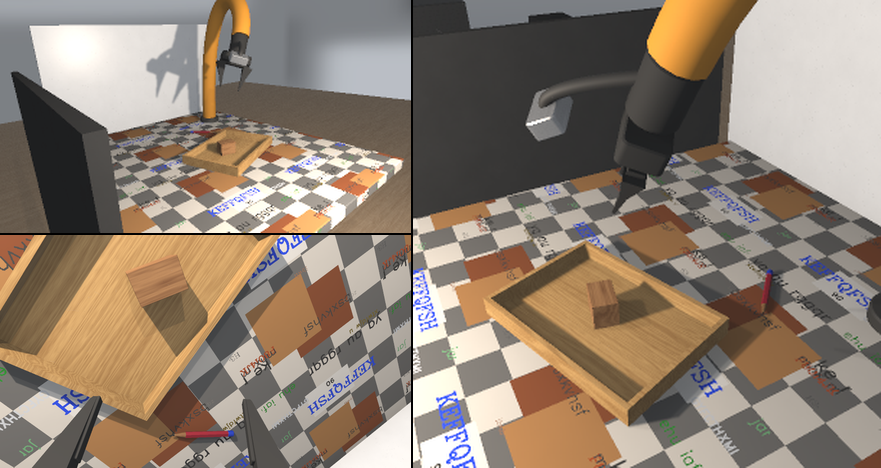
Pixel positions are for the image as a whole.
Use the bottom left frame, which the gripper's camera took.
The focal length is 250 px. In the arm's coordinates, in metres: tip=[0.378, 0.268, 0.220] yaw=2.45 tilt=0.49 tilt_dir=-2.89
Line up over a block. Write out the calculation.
Block: pixel (157, 279)
Spot straight below the gripper: (136, 308)
Offset right in the picture: about 0.020 m
Offset up in the picture: about 0.035 m
Picture right, in the arm's axes = (cos(yaw), sin(yaw)) = (cos(2.45), sin(2.45)) = (-0.770, 0.638)
Picture up, in the arm's axes = (-sin(yaw), cos(yaw)) = (-0.638, -0.770)
Move = offset right * picture right + offset up * picture up = 0.020 * (-0.770, 0.638) + 0.035 * (-0.638, -0.770) = (-0.038, -0.014) m
New position = tip + move = (0.378, 0.268) + (-0.038, -0.014) = (0.340, 0.254) m
Distance to move = sqrt((-0.038)^2 + (-0.014)^2) = 0.040 m
Lined up to begin with (within 0.02 m)? 0.040 >= 0.02, so no
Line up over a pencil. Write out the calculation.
Pencil: pixel (205, 434)
Spot straight below the gripper: (136, 308)
Offset right in the picture: about 0.090 m
Offset up in the picture: about -0.195 m
Picture right, in the arm's axes = (cos(yaw), sin(yaw)) = (cos(2.45), sin(2.45)) = (-0.770, 0.638)
Picture up, in the arm's axes = (-sin(yaw), cos(yaw)) = (-0.638, -0.770)
Move = offset right * picture right + offset up * picture up = 0.090 * (-0.770, 0.638) + (-0.195) * (-0.638, -0.770) = (0.055, 0.208) m
New position = tip + move = (0.378, 0.268) + (0.055, 0.208) = (0.433, 0.476) m
Distance to move = sqrt(0.055^2 + 0.208^2) = 0.215 m
Lined up to begin with (within 0.02 m)? 0.215 >= 0.02, so no
